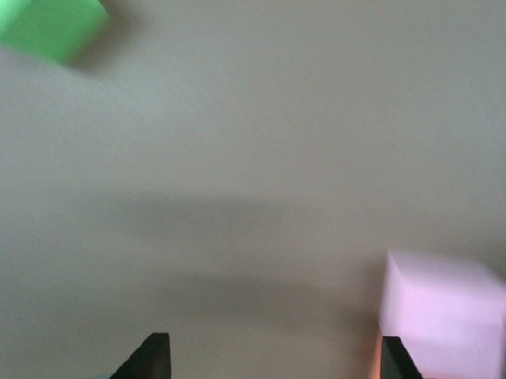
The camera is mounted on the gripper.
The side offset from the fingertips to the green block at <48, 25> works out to 0.163 m left.
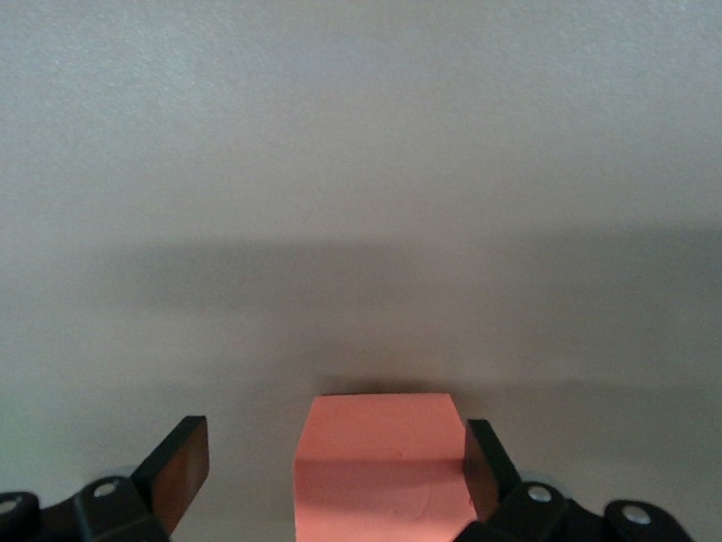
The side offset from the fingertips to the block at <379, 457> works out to 0.015 m right.
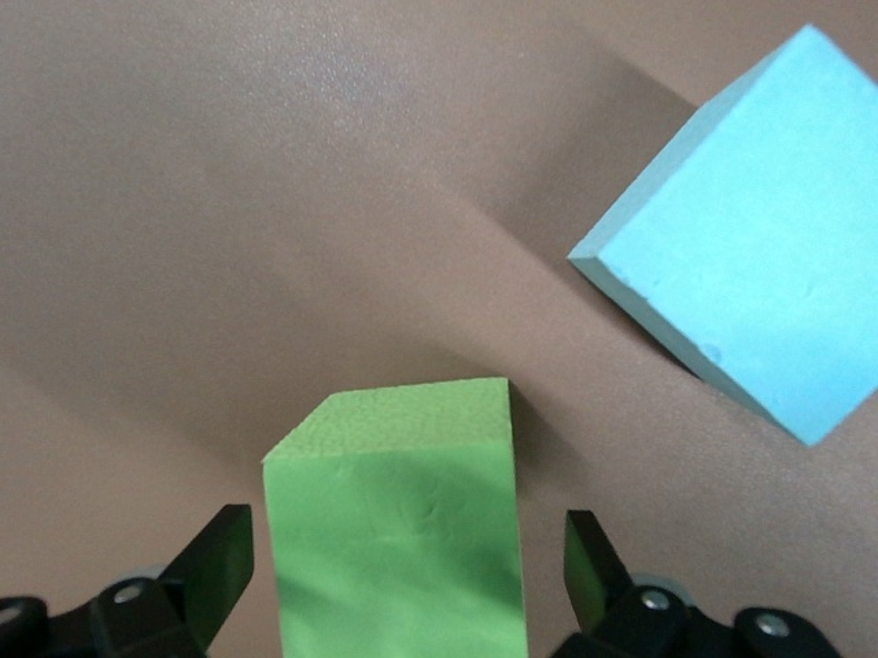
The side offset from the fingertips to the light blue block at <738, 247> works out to 0.071 m right.
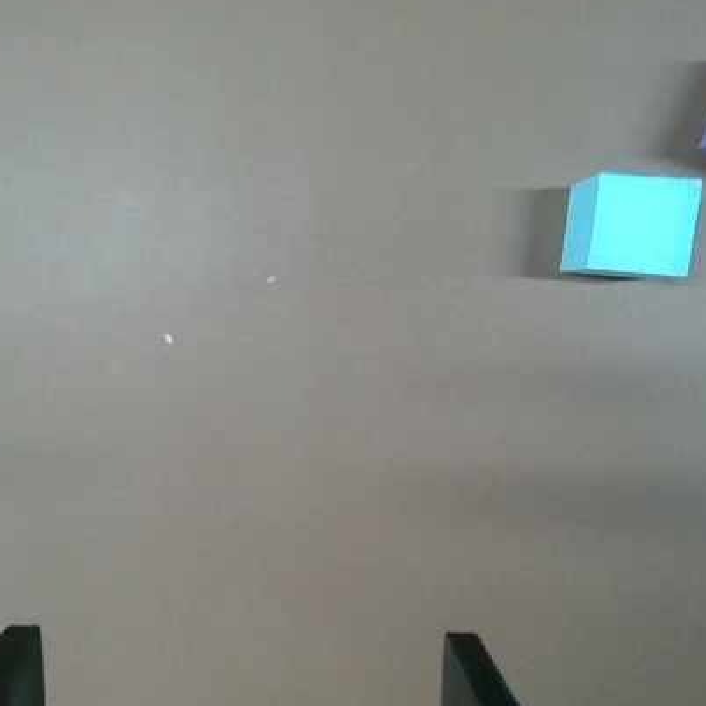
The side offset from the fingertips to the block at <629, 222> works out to 0.222 m right.
